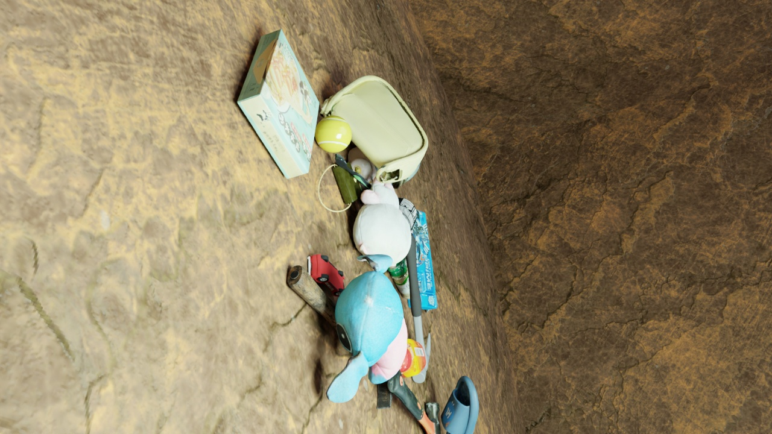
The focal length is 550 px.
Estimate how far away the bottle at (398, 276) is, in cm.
121.1
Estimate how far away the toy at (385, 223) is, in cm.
105.4
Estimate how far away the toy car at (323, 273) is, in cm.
84.4
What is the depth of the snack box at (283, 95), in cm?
83.3
